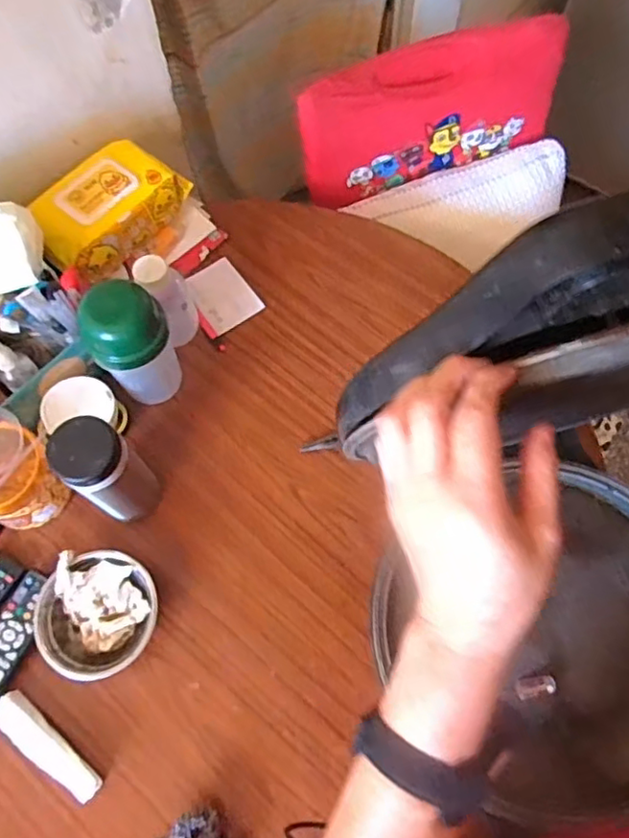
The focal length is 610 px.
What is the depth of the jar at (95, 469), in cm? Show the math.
Opposite edges: (59, 425), (148, 514)
Physical size ≈ 13.0 cm
Apparent size = sqrt((148 - 59)^2 + (514 - 425)^2) = 126 px
Depth = focal length * physical size / apparent size = 610 * 13.0 / 126 = 62.9 cm
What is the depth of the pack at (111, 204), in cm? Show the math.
Opposite edges: (50, 260), (171, 168)
Physical size ≈ 19.8 cm
Apparent size = sqrt((171 - 50)^2 + (260 - 168)^2) = 152 px
Depth = focal length * physical size / apparent size = 610 * 19.8 / 152 = 79.5 cm
